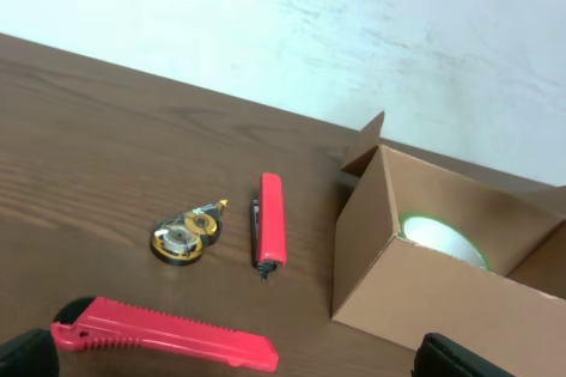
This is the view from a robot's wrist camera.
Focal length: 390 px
Please report the distance between the fingertips and the box at pixel (527, 310). -> 9.7 inches.
